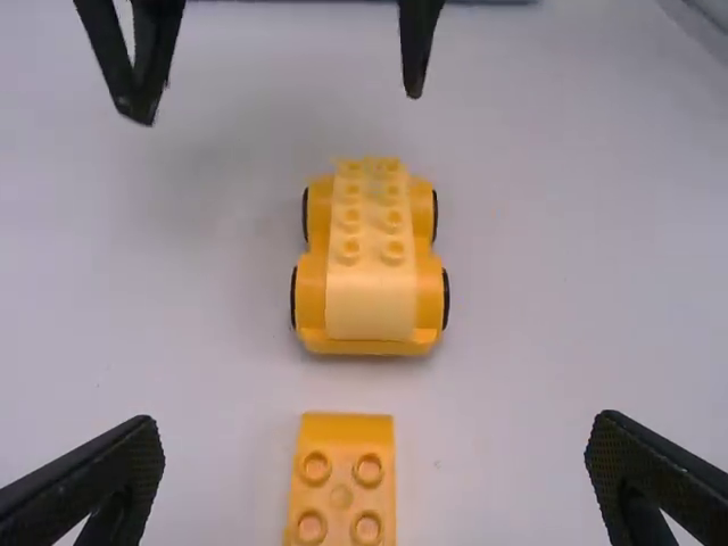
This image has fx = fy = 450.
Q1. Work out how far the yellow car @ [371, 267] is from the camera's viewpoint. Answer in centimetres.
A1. It's 15.7cm away.

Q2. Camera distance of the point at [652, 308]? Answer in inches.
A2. That's 8.0in.

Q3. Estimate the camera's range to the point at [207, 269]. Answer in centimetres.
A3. Close to 20.8cm.

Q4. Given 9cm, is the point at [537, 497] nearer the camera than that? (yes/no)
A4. no

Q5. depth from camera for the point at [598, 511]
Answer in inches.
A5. Approximately 5.9in.

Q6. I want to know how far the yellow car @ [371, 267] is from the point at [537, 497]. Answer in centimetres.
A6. About 9.8cm.

